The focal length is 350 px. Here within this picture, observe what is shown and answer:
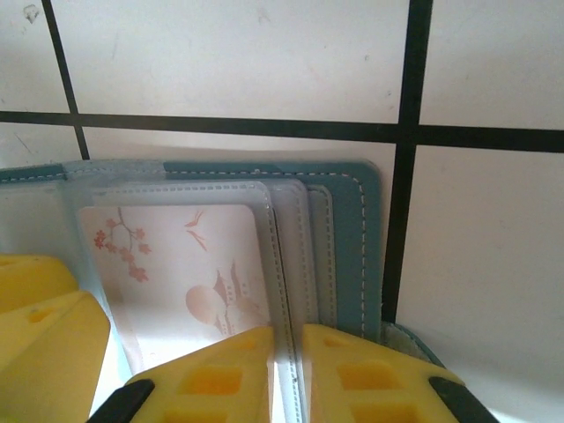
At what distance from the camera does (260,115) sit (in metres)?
0.081

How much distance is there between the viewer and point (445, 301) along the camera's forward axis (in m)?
0.079

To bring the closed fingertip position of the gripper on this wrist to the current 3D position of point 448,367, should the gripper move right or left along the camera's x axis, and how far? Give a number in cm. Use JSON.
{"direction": "right", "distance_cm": 3.9}

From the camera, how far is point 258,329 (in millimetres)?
85

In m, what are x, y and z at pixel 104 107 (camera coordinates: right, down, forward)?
(-0.052, -0.032, 0.102)

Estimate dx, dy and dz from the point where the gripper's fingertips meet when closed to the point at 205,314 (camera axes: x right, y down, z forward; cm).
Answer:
(-2.3, -0.7, 0.3)

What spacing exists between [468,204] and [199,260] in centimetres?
6.4

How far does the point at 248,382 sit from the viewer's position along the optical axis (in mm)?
63

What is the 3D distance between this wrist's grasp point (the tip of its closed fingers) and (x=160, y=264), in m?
0.041

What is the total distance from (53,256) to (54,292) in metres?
0.011

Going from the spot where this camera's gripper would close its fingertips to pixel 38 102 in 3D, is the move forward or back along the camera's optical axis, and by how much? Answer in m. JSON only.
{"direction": "forward", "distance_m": 0.021}

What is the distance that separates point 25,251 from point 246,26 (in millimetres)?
103

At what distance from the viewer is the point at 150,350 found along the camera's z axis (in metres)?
0.108

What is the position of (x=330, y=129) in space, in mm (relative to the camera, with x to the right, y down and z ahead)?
(10, -19, 76)

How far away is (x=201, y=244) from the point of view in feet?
0.291

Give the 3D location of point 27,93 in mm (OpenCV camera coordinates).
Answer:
(-85, -40, 115)

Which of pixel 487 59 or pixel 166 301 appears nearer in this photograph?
pixel 487 59

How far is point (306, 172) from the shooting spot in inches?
3.15

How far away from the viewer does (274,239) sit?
0.274 feet

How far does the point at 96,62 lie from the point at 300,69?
0.204ft

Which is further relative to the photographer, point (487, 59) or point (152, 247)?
point (152, 247)

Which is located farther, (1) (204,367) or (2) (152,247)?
(2) (152,247)

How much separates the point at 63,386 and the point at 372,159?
3.41 inches

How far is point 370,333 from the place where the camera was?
0.087 meters

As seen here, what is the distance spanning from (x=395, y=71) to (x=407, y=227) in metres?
0.032
